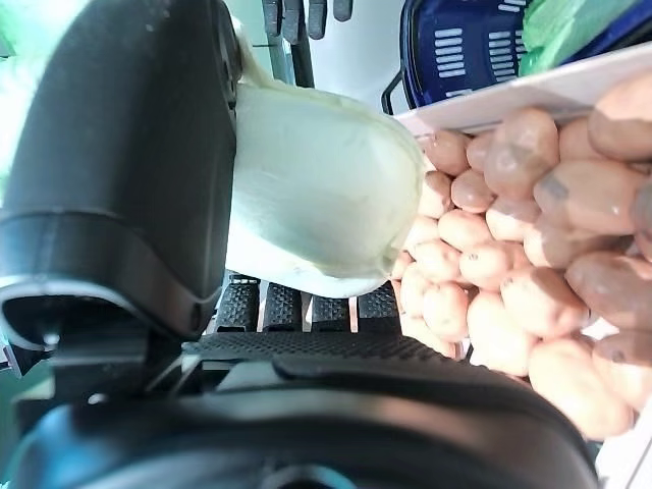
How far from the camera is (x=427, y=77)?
0.543 m

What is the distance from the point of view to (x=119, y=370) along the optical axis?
0.045 m

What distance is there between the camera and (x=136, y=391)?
0.148ft

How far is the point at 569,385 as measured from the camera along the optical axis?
23.2 cm

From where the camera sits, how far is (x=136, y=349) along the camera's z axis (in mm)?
46

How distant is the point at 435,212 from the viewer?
40.5 cm

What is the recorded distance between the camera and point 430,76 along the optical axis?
54.3 centimetres

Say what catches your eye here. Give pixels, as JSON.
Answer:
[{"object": "pale stem", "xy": [317, 204]}]
